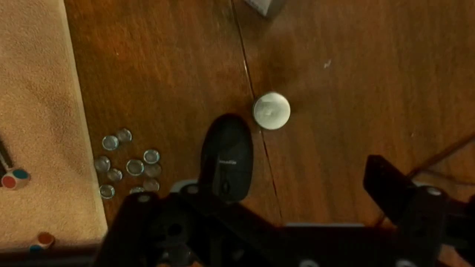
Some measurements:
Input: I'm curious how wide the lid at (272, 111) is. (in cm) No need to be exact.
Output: approximately 4 centimeters
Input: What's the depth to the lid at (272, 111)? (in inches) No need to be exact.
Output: approximately 12 inches
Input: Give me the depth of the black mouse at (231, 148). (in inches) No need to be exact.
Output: approximately 12 inches
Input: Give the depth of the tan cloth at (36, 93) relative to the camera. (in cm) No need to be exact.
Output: approximately 32 centimeters
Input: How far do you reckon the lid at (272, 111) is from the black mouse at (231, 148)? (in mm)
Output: approximately 63 millimeters
